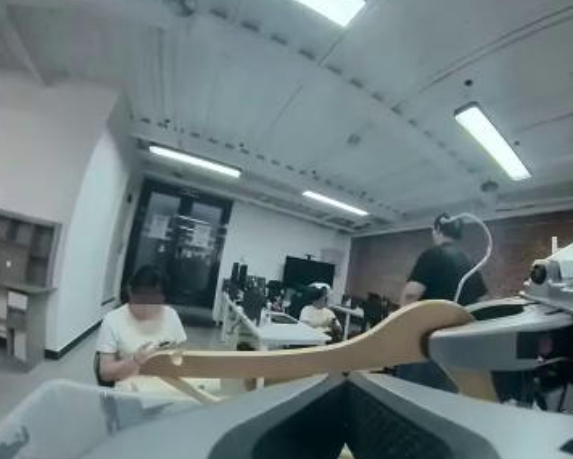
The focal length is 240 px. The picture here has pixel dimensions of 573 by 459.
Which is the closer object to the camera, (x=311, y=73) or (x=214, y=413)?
(x=214, y=413)

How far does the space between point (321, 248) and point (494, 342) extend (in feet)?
17.085

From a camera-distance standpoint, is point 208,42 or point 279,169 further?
point 279,169

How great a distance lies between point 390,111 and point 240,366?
2.466 m

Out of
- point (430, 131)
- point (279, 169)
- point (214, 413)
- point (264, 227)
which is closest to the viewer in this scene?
point (214, 413)

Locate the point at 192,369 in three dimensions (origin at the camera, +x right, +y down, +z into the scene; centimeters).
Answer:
(-8.3, 11.5, 18.6)

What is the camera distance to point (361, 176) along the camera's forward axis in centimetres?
355.4

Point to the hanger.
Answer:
[293, 355]

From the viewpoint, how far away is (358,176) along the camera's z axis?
11.755ft

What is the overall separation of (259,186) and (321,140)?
5.693ft

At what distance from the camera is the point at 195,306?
4.749 metres

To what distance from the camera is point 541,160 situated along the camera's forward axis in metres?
1.787

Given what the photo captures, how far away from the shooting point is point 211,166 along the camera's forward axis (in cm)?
313.3

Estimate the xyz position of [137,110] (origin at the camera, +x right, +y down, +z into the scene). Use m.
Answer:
(-1.972, -1.541, 2.913)

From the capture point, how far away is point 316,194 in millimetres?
3711

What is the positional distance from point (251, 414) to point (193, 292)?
5.190 metres

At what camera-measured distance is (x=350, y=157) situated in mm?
3116

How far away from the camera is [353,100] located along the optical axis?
1.963m
